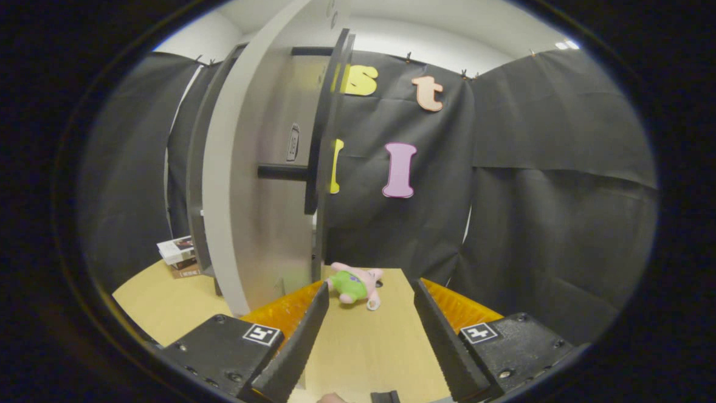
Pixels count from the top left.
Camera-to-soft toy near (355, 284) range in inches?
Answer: The distance between the lens and the soft toy near (355, 284) is 24.5 inches.
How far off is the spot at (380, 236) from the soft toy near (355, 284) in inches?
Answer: As the crow flies, the soft toy near (355, 284) to the spot at (380, 236) is 18.7 inches.
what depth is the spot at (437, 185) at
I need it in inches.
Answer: Relative to the camera, the spot at (437, 185) sits at a depth of 39.5 inches.
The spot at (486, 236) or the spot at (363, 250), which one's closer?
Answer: Comparing the spot at (363, 250) and the spot at (486, 236), the smaller distance from the camera belongs to the spot at (486, 236).
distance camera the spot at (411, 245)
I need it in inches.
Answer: The spot at (411, 245) is at a depth of 42.4 inches.
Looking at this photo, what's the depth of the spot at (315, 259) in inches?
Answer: Measured from the camera, the spot at (315, 259) is 18.8 inches away.
